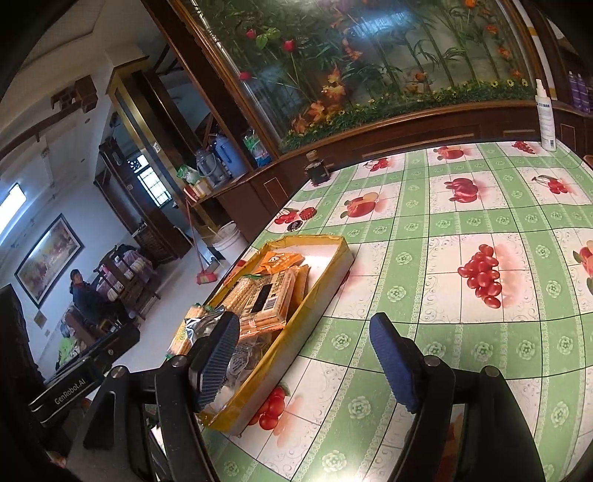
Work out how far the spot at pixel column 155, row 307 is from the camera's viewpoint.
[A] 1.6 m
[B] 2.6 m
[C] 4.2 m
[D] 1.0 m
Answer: [B]
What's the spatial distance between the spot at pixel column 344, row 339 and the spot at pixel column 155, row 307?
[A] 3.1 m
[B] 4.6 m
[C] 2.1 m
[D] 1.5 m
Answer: [A]
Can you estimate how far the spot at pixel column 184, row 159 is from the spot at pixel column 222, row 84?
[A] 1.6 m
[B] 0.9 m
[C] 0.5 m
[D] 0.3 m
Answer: [B]
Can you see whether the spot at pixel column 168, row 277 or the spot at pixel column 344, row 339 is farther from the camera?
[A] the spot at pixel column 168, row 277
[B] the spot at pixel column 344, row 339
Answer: [A]
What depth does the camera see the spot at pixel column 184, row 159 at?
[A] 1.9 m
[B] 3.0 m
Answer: [A]
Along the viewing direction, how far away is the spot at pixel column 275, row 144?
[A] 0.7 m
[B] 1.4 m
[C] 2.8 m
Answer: [B]
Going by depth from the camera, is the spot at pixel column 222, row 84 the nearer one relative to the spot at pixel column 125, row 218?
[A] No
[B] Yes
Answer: [B]
